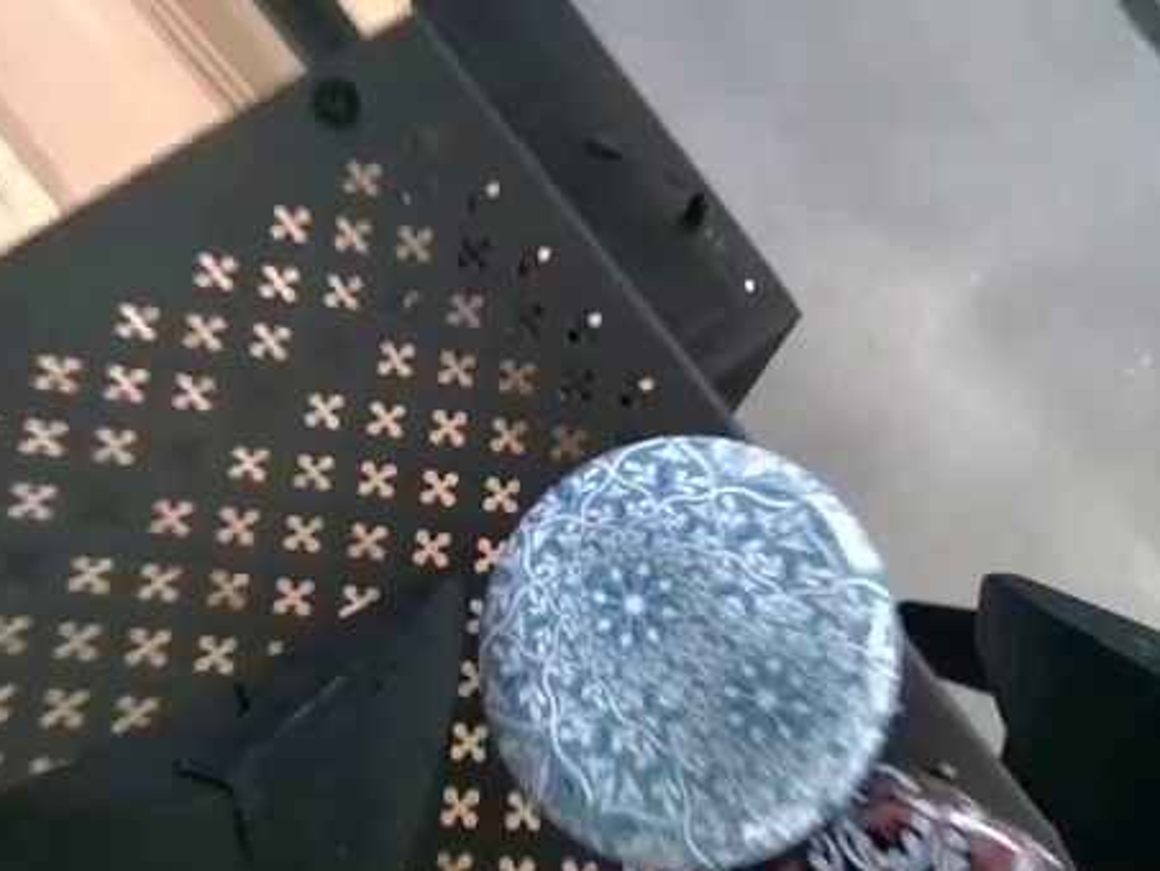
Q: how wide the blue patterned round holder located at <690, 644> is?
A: ~61 millimetres
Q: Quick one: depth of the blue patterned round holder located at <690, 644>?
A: ~118 millimetres
